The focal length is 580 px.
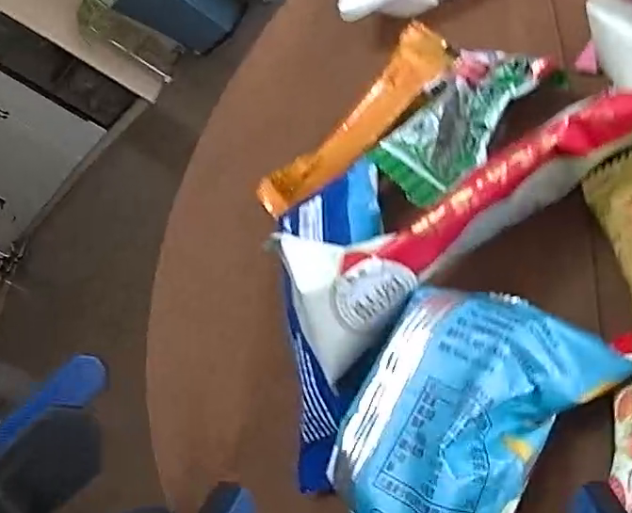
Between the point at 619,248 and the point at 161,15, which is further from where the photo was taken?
the point at 161,15

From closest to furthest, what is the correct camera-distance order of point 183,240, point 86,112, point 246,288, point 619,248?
point 619,248 → point 246,288 → point 183,240 → point 86,112

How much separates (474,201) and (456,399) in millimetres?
52

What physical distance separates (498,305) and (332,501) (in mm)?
96

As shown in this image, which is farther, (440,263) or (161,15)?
(161,15)

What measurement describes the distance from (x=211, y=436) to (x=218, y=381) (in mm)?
28

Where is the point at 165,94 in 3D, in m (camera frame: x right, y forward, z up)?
(-0.793, 2.844, 0.847)

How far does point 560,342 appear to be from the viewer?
0.116 metres

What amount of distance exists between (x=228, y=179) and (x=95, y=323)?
203.7 centimetres

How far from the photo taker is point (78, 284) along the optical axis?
8.600 feet

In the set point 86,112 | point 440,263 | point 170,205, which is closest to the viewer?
point 440,263

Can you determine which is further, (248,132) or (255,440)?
(248,132)

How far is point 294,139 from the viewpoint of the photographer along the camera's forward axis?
330mm

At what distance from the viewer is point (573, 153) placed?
5.27 inches

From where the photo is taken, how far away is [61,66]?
280.9cm

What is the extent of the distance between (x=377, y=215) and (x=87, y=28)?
9.529 ft

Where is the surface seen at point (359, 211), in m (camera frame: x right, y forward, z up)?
(0.016, 0.214, 0.017)

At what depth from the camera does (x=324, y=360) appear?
16.0cm

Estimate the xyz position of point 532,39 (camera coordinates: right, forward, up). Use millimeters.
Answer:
(85, 214, 92)

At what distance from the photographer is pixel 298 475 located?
0.652ft

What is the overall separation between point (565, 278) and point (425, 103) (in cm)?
11.6

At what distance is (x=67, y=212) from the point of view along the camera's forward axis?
3547mm

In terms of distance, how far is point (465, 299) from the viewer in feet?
0.439
